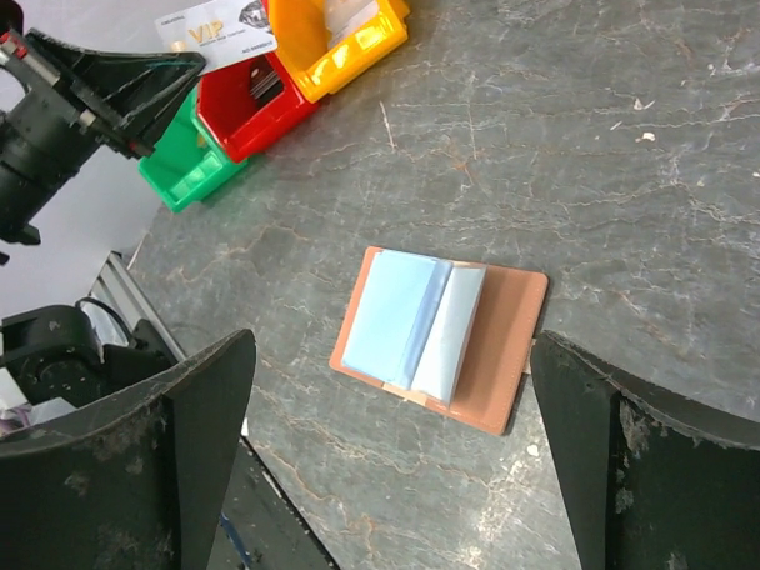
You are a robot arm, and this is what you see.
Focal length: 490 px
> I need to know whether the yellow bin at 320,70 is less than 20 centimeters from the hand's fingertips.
No.
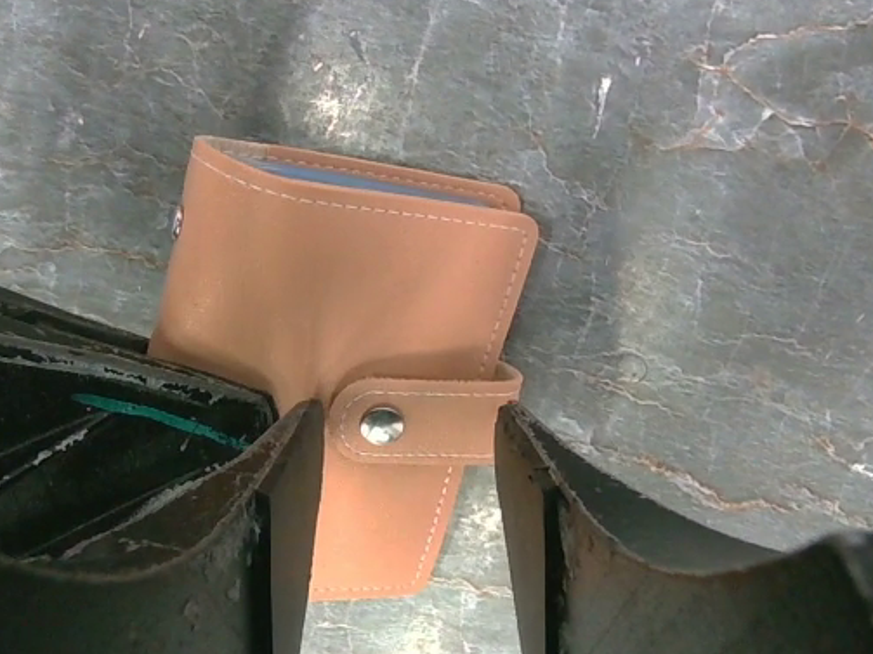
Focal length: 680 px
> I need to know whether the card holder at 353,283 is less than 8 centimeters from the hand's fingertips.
Yes.
